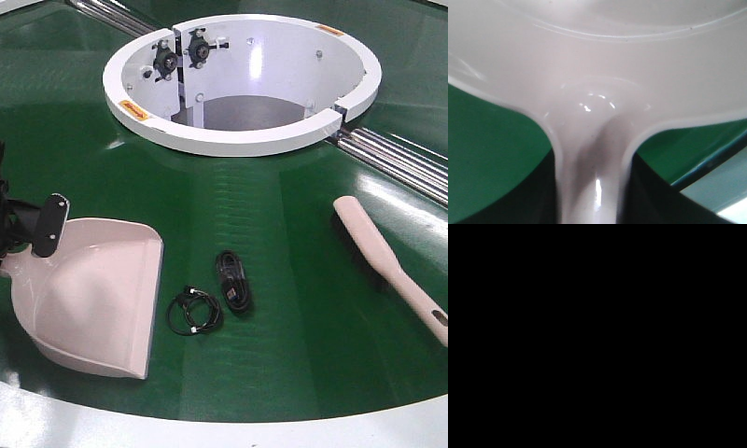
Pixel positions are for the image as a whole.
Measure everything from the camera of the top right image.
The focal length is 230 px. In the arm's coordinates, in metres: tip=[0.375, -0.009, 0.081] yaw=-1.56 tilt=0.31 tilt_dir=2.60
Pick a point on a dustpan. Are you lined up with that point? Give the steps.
Dustpan: pixel (588, 187)
Spot straight below the gripper: (592, 159)
Error right in the picture: about 0.002 m
Error up in the picture: about 0.006 m, ignoring height (the point only appears below the landing spot because of the viewpoint)
Picture right, in the arm's axes = (cos(yaw), sin(yaw)) = (cos(-1.56), sin(-1.56)) = (0.011, -1.000)
Picture up, in the arm's axes = (-sin(yaw), cos(yaw)) = (1.000, 0.011)
Move = error right * picture right + error up * picture up = 0.002 * (0.011, -1.000) + 0.006 * (1.000, 0.011) = (0.006, -0.002) m
Goal = tip + move = (0.375, -0.009) + (0.006, -0.002) = (0.381, -0.011) m
Distance to move = sqrt(0.006^2 + (-0.002)^2) = 0.006 m
Lined up (within 0.02 m)? 0.006 < 0.02, so yes
